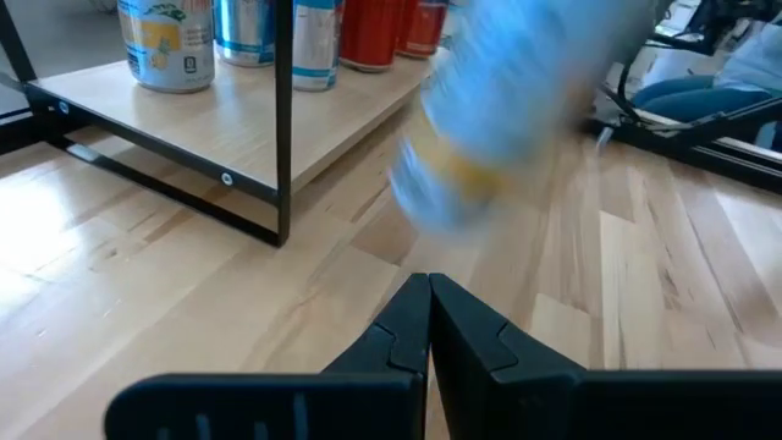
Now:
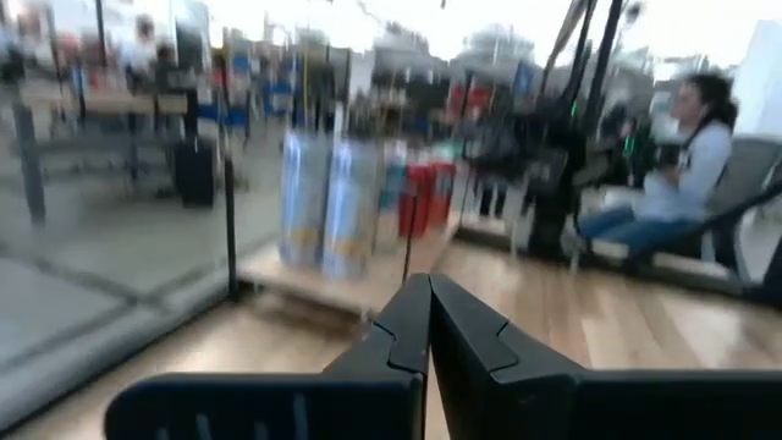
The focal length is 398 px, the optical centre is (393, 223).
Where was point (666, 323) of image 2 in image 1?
[720, 232]
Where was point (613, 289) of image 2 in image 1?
[653, 176]
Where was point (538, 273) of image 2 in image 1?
[551, 142]
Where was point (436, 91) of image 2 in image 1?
out of view
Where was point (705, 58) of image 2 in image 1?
out of view
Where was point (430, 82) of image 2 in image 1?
out of view
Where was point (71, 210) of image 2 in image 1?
[44, 26]
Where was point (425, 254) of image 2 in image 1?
[387, 94]
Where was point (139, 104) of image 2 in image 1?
out of view
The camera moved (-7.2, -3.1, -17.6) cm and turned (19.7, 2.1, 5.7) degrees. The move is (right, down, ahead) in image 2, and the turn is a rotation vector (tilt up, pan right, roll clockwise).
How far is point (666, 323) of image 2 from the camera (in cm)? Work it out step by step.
In image 1: (720, 232)
Lens distortion: small
With the camera's turn undone = (720, 232) rotated by (-19.7, -2.1, -5.7) degrees = (719, 339)
Parallax in x = 719 - 666 = 53 px
Pixels from centre = 719 - 393 = 326 px
Depth = (focal length * move right - pixels from centre * move ahead) / parallax = (398 * (-7.2) - 326 * (-17.6)) / 53 = (-2865.6 - (-5737.6)) / 53 = 2872 / 53 = 54.2 cm
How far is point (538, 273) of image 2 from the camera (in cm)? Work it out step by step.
In image 1: (551, 142)
Lens distortion: small
With the camera's turn undone = (551, 142) rotated by (-19.7, -2.1, -5.7) degrees = (530, 266)
Parallax in x = 530 - 538 = -8 px, too small to triangulate
Estimated depth ~ 66.9 cm
